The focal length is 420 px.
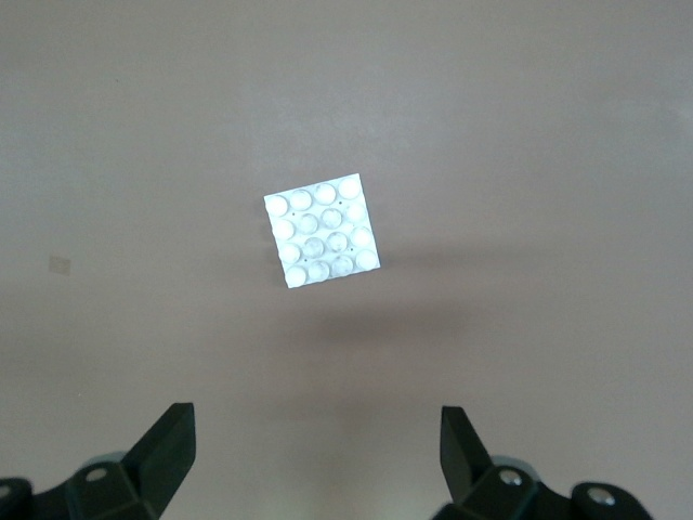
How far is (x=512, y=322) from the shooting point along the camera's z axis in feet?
1.878

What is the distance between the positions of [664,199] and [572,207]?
4.66 inches

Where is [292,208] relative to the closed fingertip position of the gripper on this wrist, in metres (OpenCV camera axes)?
(-0.062, -0.128, 0.379)

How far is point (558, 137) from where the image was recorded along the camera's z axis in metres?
0.528

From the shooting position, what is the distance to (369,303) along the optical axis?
575 millimetres

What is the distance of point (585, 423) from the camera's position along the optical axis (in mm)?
595

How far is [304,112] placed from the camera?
53.2 cm

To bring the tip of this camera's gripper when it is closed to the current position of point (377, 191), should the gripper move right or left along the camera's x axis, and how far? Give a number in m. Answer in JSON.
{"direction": "right", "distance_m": 0.047}

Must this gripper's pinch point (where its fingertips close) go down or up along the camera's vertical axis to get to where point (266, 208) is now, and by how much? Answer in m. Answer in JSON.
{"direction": "up", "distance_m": 0.129}

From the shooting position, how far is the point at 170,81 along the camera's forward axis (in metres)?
0.529

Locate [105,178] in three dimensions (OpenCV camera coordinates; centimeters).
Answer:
(-32.5, -11.1, 55.4)

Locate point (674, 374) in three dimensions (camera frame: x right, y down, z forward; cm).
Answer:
(45.3, 15.7, 57.8)

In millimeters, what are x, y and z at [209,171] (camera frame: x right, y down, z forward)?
(-184, -118, 549)

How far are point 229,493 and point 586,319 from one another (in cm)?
57.9

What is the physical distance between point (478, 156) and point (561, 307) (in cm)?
23.4

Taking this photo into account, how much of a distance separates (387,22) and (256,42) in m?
0.164

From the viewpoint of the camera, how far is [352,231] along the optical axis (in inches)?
21.54

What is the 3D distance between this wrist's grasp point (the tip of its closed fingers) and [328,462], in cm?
51.2

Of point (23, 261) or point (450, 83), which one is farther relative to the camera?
point (23, 261)

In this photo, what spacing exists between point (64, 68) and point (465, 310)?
2.002ft

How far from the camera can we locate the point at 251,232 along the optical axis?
0.562m

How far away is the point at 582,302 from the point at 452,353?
18.8 cm

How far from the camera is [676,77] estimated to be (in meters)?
0.512

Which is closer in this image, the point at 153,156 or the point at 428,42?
the point at 428,42
